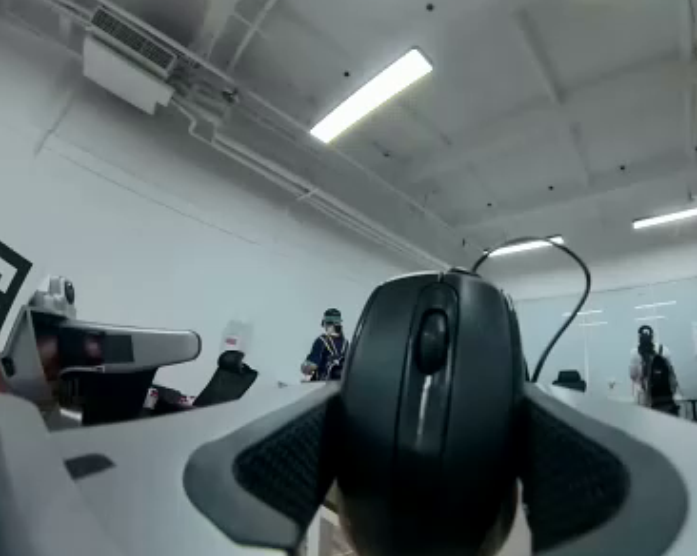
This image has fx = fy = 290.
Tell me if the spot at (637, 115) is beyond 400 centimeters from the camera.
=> no
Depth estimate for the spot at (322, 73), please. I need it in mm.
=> 2530 millimeters
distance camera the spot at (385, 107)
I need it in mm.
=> 2888 millimeters
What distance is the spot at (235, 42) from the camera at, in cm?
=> 226.6 centimeters
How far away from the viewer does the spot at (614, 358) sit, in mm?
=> 2938 millimeters
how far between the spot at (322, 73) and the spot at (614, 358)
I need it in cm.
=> 521.5 centimeters
